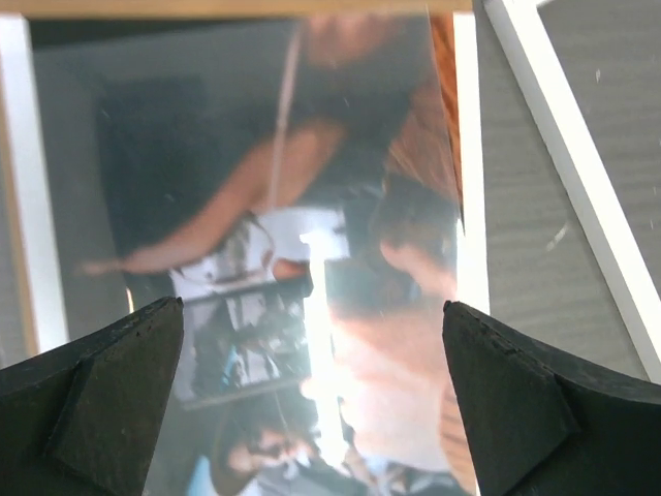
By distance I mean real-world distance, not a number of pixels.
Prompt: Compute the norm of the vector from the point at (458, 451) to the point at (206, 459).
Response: My estimate is 0.180 m.

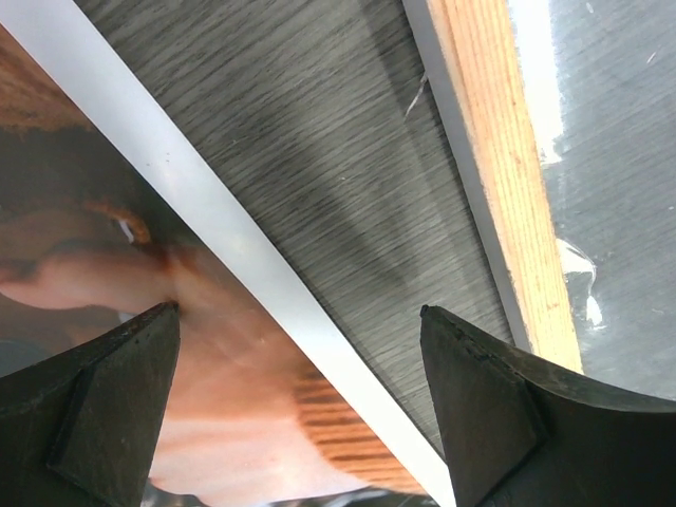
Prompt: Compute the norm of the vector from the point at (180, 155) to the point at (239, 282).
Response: My estimate is 0.045 m.

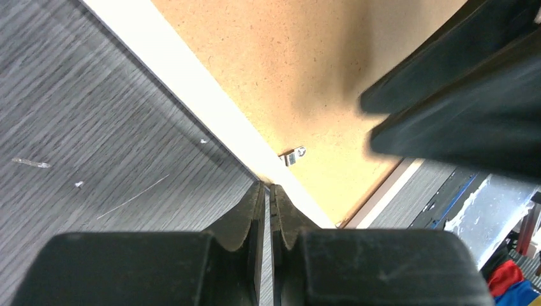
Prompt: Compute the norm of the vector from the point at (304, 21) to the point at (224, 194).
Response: My estimate is 0.101 m.

